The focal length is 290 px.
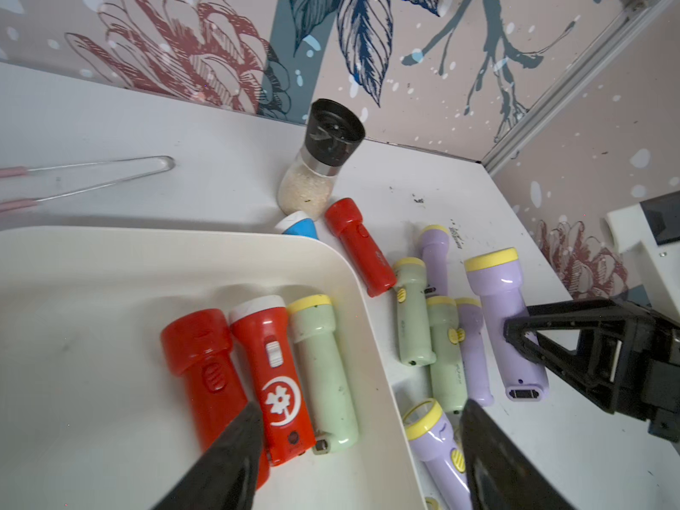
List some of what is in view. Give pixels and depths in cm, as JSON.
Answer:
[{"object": "cream storage box", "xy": [85, 274], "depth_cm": 21.3}]

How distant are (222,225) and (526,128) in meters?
0.78

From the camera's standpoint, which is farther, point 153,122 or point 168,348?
point 153,122

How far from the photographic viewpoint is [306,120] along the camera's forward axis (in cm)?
52.1

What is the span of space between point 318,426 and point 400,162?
47.4 cm

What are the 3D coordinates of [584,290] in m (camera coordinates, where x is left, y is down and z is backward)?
(-0.575, 0.078, -0.633)

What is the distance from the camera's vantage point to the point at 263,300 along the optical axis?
241 millimetres

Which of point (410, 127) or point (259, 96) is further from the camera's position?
point (410, 127)

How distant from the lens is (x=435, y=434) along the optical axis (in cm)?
25.3

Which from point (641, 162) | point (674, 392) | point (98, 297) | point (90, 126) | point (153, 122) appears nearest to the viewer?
point (674, 392)

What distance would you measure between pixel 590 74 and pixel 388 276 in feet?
2.25

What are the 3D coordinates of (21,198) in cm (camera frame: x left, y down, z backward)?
(25.9, -4.4, -25.2)

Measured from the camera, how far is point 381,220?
0.45 meters

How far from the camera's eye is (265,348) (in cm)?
23.2

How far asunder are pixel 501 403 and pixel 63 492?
417 millimetres

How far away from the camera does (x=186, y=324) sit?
215mm

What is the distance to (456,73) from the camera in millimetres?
547

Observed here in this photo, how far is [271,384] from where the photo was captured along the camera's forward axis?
22.5 centimetres
